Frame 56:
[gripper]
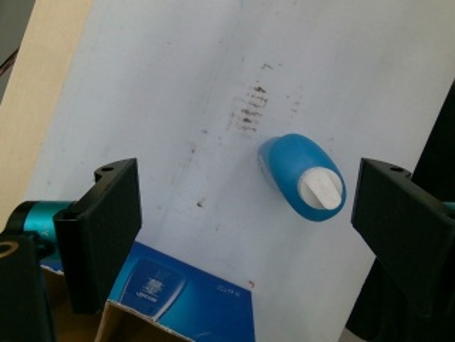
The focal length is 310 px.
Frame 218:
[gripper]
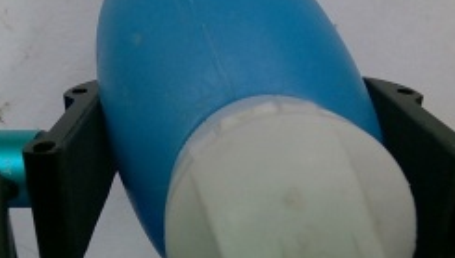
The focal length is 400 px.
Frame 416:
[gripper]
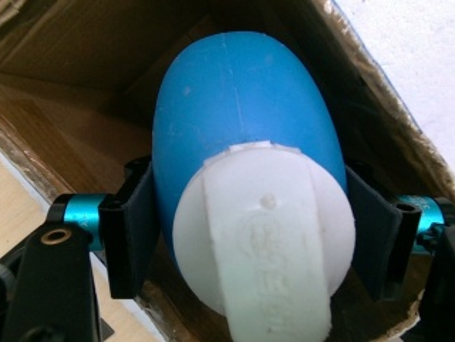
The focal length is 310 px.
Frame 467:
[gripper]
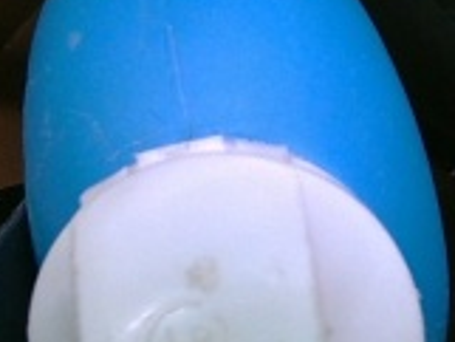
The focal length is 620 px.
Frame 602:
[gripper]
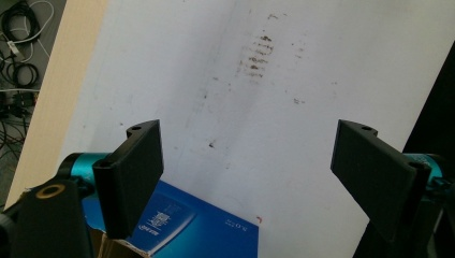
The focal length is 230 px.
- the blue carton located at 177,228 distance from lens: 26.9 centimetres
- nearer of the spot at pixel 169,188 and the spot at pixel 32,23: the spot at pixel 169,188
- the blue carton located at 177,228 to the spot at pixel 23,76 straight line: 138.1 centimetres
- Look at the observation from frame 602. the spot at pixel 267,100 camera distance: 35.0 centimetres
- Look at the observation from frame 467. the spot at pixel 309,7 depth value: 6.4 centimetres
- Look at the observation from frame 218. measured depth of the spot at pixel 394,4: 23.7 centimetres
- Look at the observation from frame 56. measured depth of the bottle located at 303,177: 24.8 centimetres
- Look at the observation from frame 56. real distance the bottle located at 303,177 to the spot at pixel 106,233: 19.2 centimetres
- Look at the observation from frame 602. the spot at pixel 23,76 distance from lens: 116.9 centimetres
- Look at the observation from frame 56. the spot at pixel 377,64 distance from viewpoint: 42.1 centimetres
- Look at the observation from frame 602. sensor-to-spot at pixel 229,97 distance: 35.8 centimetres
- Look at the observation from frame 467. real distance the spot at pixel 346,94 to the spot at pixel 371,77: 0.5 centimetres
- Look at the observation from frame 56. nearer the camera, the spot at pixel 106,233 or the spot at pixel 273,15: the spot at pixel 106,233
